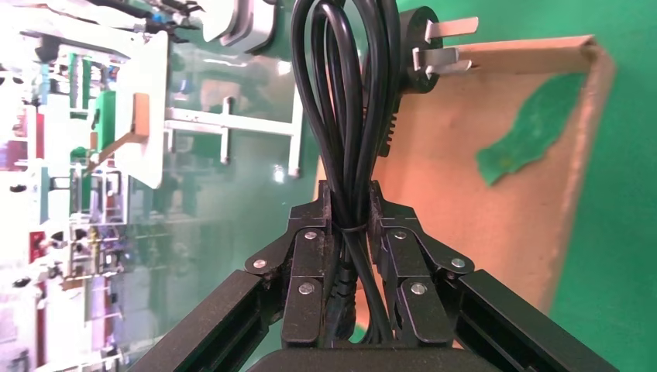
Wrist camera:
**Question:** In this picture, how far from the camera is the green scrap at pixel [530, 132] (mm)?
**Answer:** 250

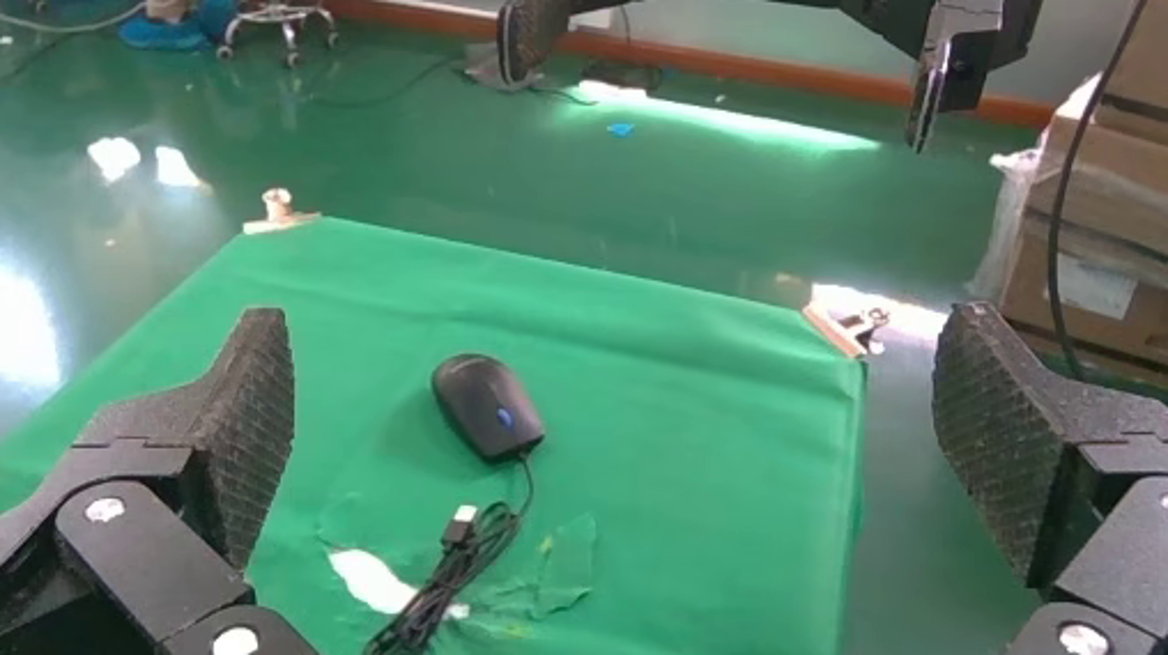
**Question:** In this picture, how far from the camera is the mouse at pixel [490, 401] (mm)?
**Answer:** 708

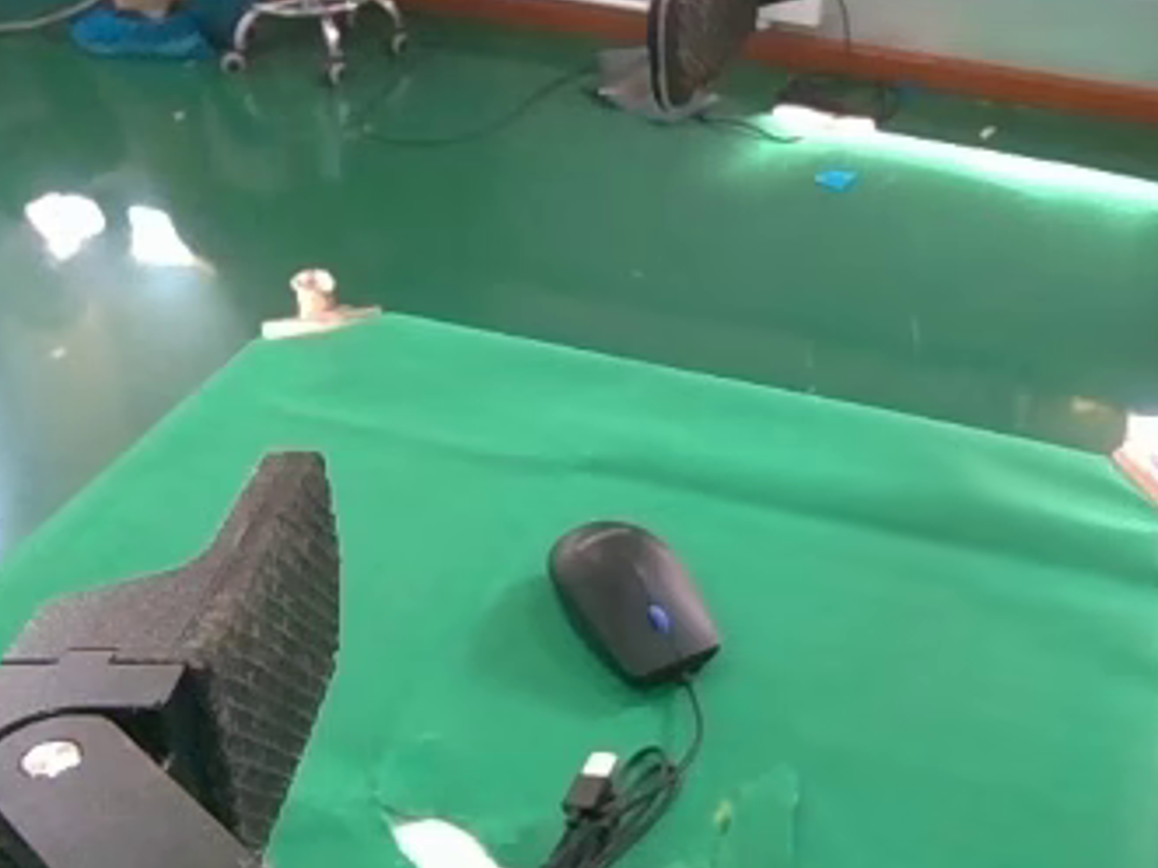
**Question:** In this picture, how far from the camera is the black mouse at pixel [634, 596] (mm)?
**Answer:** 704

